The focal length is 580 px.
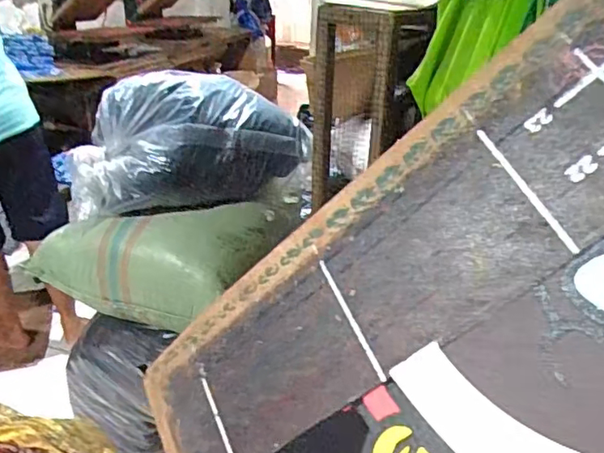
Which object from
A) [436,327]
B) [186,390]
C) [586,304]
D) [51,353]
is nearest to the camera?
[586,304]

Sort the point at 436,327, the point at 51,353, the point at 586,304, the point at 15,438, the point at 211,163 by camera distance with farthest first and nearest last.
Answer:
the point at 51,353, the point at 211,163, the point at 15,438, the point at 436,327, the point at 586,304

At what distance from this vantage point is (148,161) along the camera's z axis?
1.330m

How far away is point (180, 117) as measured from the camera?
1.392 metres

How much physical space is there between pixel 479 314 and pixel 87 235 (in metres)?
1.355

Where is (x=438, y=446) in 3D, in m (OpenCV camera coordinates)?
(0.057, 0.092, 0.245)

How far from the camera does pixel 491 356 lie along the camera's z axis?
0.240m

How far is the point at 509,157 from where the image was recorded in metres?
0.252

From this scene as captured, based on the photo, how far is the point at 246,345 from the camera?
319mm

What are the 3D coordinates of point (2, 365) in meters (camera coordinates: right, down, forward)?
(-1.209, 0.561, 2.358)

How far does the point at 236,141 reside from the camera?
1430 millimetres

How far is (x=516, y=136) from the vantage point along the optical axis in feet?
0.828

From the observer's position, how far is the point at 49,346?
238.0 cm

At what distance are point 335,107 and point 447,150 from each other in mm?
1228

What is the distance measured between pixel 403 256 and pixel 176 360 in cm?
15.8

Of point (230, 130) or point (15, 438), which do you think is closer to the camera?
point (15, 438)

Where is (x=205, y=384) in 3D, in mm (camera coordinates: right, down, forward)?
(-55, 89, 329)

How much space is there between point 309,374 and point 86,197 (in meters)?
1.251

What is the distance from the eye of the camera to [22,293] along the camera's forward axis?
2.361m

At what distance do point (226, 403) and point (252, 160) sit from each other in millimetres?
1180

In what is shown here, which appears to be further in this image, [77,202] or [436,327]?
[77,202]

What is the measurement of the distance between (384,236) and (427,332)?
0.166 feet
